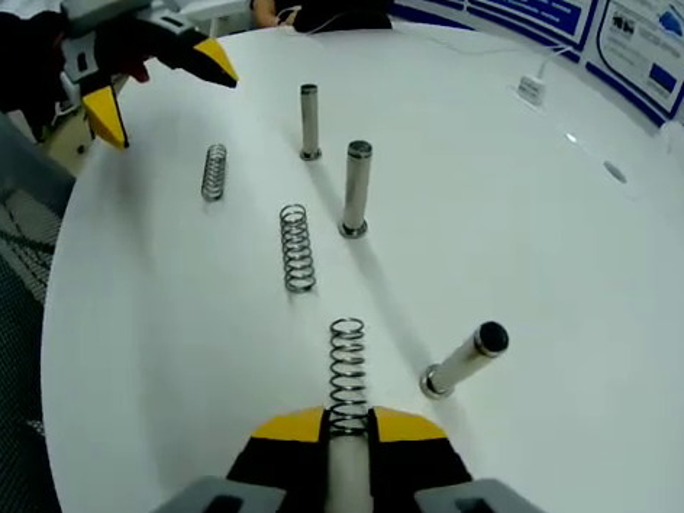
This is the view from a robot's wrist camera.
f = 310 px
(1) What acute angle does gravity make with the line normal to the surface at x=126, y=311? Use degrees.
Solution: 0
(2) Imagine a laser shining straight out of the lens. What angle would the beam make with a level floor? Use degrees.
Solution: 54
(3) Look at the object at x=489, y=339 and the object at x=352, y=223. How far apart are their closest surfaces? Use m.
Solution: 0.08
